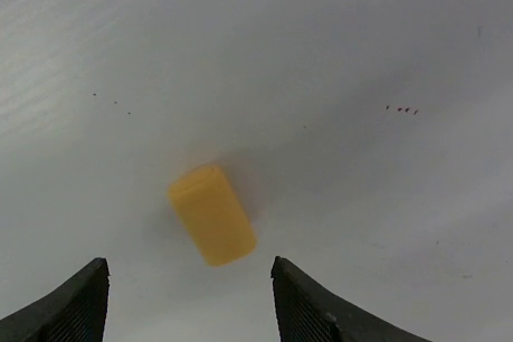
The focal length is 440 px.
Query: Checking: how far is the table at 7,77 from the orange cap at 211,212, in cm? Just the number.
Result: 8.9
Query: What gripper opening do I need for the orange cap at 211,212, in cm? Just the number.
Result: 2.5
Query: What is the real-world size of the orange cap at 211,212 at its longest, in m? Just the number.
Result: 0.041
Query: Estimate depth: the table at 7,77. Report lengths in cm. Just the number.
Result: 15.2
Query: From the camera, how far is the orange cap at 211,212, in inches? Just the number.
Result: 6.8
